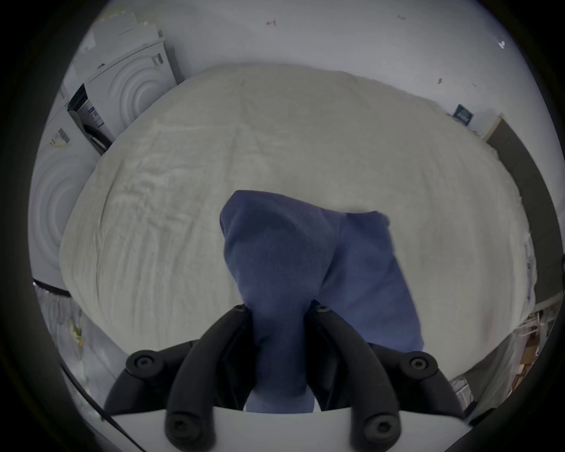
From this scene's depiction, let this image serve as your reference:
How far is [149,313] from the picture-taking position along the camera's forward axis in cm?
16.6

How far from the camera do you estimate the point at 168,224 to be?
21.5cm

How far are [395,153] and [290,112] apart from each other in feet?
0.80

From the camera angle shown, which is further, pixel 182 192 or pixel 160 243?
pixel 182 192

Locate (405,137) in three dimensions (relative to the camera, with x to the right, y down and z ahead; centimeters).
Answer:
(30.1, -22.0, 29.9)

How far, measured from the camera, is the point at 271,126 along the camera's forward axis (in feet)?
0.97

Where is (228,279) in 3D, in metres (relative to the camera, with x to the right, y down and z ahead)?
(-0.065, 0.064, 0.185)

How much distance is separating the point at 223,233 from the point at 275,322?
0.15m

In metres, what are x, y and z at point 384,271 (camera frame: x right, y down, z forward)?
(0.126, 0.056, 0.179)

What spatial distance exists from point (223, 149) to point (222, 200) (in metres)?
0.12

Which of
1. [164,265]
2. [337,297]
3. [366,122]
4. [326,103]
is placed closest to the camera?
[337,297]

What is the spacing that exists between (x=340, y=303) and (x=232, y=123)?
37.8 cm

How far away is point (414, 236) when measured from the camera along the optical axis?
204 millimetres

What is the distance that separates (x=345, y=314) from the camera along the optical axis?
16.5 cm

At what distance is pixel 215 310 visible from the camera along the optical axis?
172 millimetres

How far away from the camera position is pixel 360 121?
312 mm

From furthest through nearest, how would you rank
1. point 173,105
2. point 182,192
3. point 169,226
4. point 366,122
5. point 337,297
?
1. point 173,105
2. point 366,122
3. point 182,192
4. point 169,226
5. point 337,297

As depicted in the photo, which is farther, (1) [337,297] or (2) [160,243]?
(2) [160,243]

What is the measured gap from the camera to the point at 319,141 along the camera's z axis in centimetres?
27.7

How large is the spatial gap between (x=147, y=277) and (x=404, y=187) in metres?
0.44

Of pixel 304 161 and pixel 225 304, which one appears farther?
pixel 304 161

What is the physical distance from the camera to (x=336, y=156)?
0.26 m

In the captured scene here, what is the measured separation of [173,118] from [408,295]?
645mm
